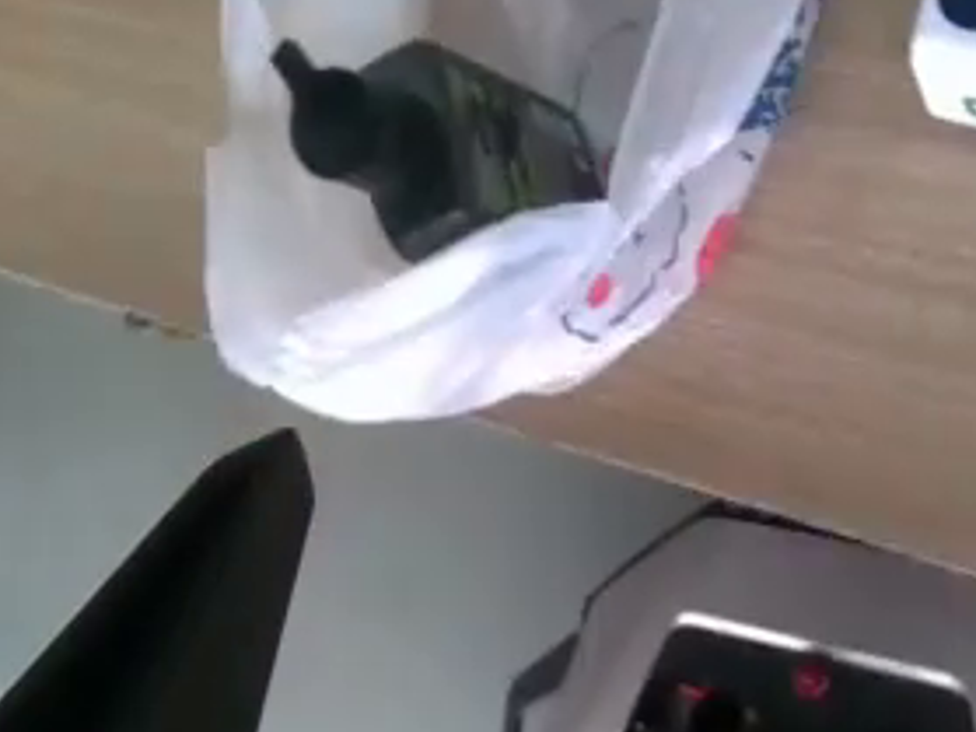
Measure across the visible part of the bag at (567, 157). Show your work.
Actual size ≈ 20.3 cm
Endpoints: (211, 157), (764, 157)
Size in pixels = 764 - 211 = 553 px
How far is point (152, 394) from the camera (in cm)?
146.9
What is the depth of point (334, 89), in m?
0.328
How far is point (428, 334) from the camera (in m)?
0.359
